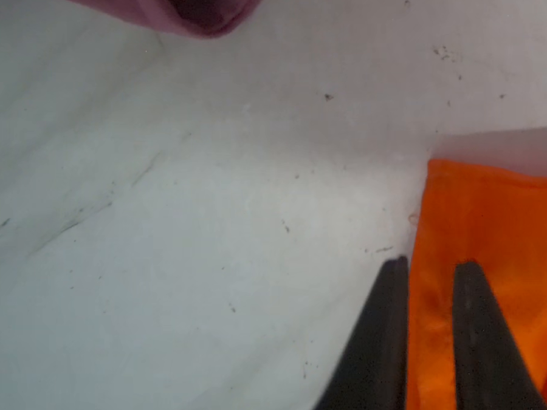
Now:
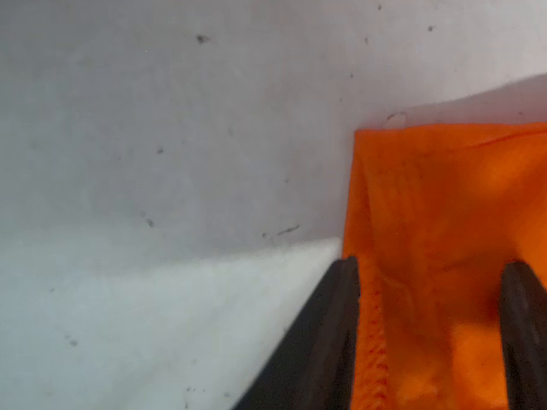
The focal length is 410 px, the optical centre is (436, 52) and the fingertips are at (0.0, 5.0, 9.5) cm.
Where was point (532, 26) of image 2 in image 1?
out of view
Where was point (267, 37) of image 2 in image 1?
[373, 97]
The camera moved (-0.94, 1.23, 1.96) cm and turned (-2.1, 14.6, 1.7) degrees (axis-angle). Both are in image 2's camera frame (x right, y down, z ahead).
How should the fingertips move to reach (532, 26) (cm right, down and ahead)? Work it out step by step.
Same point in image 1: out of view, so can't triangulate
Depth ≈ 9.8 cm
Right of the camera = (x - centre x) · depth / focal length = (532 - 436) · 9.8 / 410 = 2.3 cm
Down from the camera = (y - centre y) · depth / focal length = (26 - 52) · 9.8 / 410 = -0.6 cm
Offset = (right, down, depth) - fingertips = (2.3, -0.6, 9.8) - (0.0, 5.0, 9.5) = (2.3, -5.6, 0.3) cm
Is that point where the fingertips would close? no
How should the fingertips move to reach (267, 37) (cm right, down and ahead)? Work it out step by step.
Same point in image 1: (373, 97)
Lens distortion: small, but non-square pixels can throw off triangulation
Depth ≈ 9.3 cm
Right of the camera = (x - centre x) · depth / focal length = (267 - 436) · 9.3 / 410 = -3.8 cm
Down from the camera = (y - centre y) · depth / focal length = (37 - 52) · 9.3 / 410 = -0.3 cm
Offset = (right, down, depth) - fingertips = (-3.8, -0.3, 9.3) - (0.0, 5.0, 9.5) = (-3.8, -5.3, -0.2) cm
Is that point where the fingertips would close? no
